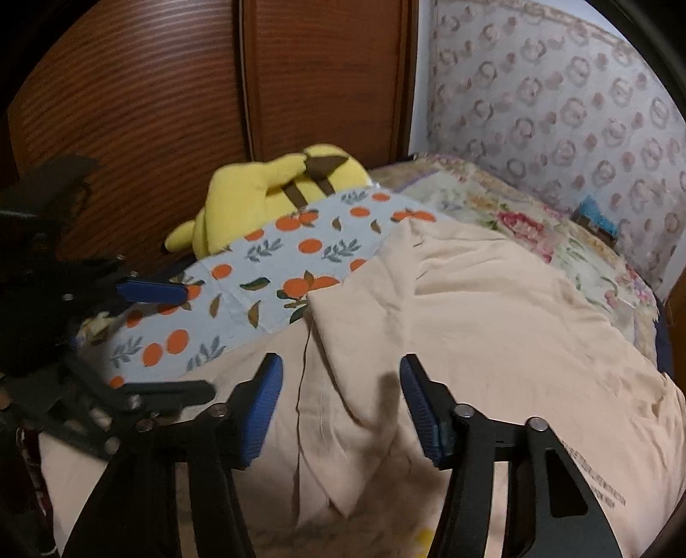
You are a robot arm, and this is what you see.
What's the depth to the garment at (472, 309)?
1: 39.9 centimeters
2: 20.3 centimeters
Answer: 2
Length of the straight line joining point (332, 412) and the floral bedspread at (536, 232)?
1: 155.5 centimeters
2: 94.1 centimeters
3: 57.0 centimeters
4: 34.5 centimeters
Answer: 2
what depth is the floral bedspread at (536, 232) at
1: 73.5 centimeters
2: 137.8 centimeters
Answer: 1
Not the pixel distance, the real one: how far is the garment at (472, 309) from point (263, 259)?
1: 9.4 centimeters
2: 18.7 centimeters
Answer: 2
Estimate how far from the lens point (168, 146) is.
1: 8.4 centimeters
2: 26.7 centimeters
3: 47.8 centimeters
4: 14.9 centimeters
Answer: 3
Do you think point (332, 412) or point (261, 154) is closer to the camera?
1: point (261, 154)
2: point (332, 412)
Answer: 2
